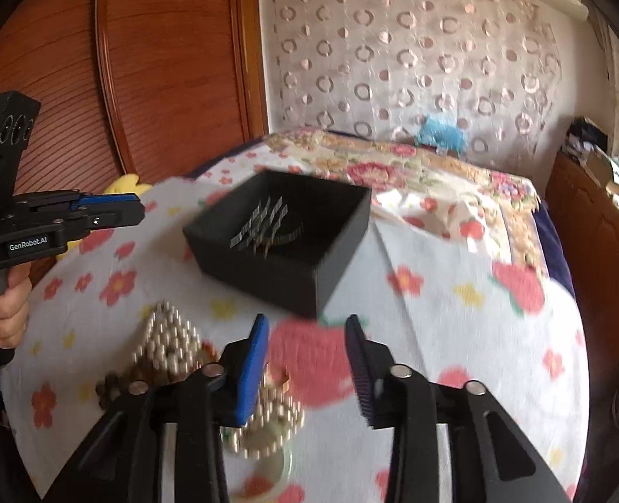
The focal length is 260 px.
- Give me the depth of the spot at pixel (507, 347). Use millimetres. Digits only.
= 154
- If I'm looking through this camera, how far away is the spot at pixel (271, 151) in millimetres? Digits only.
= 1093
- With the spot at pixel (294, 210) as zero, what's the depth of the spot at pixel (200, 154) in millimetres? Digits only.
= 755
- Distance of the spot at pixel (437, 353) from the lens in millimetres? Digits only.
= 162
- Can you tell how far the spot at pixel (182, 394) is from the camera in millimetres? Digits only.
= 62
